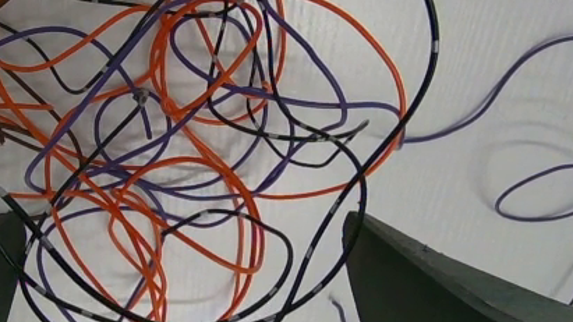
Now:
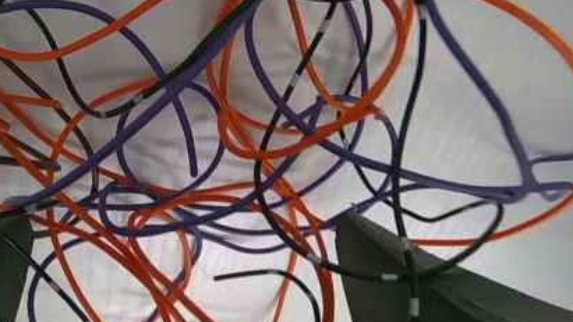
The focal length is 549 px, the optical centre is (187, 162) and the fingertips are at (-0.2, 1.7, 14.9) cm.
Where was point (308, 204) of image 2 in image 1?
[240, 177]
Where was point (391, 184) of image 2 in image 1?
[291, 146]
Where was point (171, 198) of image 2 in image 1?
[138, 171]
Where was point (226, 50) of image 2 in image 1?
[161, 56]
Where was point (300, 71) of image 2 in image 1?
[211, 65]
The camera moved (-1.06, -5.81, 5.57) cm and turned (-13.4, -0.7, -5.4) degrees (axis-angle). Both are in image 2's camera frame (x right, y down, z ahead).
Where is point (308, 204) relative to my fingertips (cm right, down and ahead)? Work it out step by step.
Same point in image 1: (240, 177)
Lens distortion: small
Corrected for the turn = (240, 177) rotated by (13.4, 0.7, 5.4) degrees = (252, 53)
Parallax in y = 53 - 204 = -151 px
Pixels from centre = 53 - 162 = -109 px
Depth = (focal length × move down - pixels from centre × move ahead) / parallax = (549 × (-5.81) - (-109) × 5.57) / (-151) = (-3189.69 - (-607.13)) / (-151) = -2582.56 / (-151) = 17.1 cm
Right of the camera = (x - centre x) × depth / focal length = (308 - 187) × 17.1 / 549 = 3.8 cm
Down from the camera = (y - centre y) × depth / focal length = (204 - 162) × 17.1 / 549 = 1.3 cm
Offset = (right, down, depth) - fingertips = (3.8, 1.3, 17.1) - (-0.2, 1.7, 14.9) = (4.0, -0.4, 2.2) cm
Between the fingers? no
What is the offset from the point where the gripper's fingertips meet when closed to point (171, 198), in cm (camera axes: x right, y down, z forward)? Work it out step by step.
Same point in image 1: (138, 171)
Lens distortion: small
Corrected for the turn = (138, 171) rotated by (13.4, 0.7, 5.4) degrees = (149, 36)
Parallax in y = 36 - 198 = -162 px
Pixels from centre = 36 - 162 = -126 px
Depth = (focal length × move down - pixels from centre × move ahead) / parallax = (549 × (-5.81) - (-126) × 5.57) / (-162) = (-3189.69 - (-701.82)) / (-162) = -2487.87 / (-162) = 15.4 cm
Right of the camera = (x - centre x) × depth / focal length = (171 - 187) × 15.4 / 549 = -0.4 cm
Down from the camera = (y - centre y) × depth / focal length = (198 - 162) × 15.4 / 549 = 1.0 cm
Offset = (right, down, depth) - fingertips = (-0.4, 1.0, 15.4) - (-0.2, 1.7, 14.9) = (-0.2, -0.7, 0.5) cm
Between the fingers? maybe
